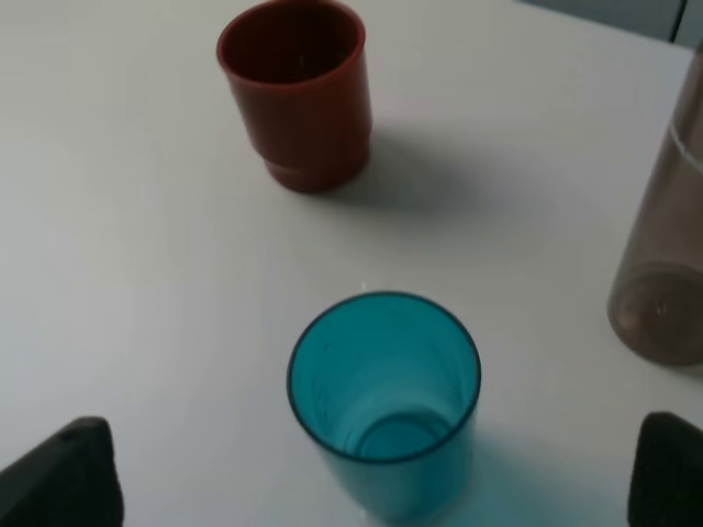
distance from fingertips to the bottle: 22.0 cm
the red cup along-axis distance ahead of gripper: 32.7 cm
sideways and up-down fingertip shift to the red cup: left by 3.2 cm; up by 3.4 cm
